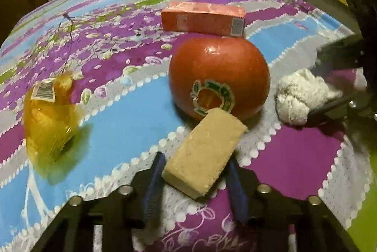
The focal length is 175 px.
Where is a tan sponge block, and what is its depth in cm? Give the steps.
Position in the image: (205, 151)
Edge pixels: (185, 139), (225, 166)
Apparent size = sqrt((225 - 185)^2 + (166 - 139)^2) = 48 px
Real size: about 2.6 cm
Depth = focal length * real size / apparent size = 175 * 2.6 / 48 = 9.5 cm
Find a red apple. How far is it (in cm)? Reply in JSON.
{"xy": [219, 74], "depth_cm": 11.1}
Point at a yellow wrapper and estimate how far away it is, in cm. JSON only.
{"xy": [49, 114], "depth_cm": 10.4}
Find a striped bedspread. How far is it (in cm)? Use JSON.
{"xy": [126, 108], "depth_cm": 14.6}
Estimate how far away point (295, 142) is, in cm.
13.0
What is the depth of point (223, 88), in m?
0.113
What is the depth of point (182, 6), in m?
0.244
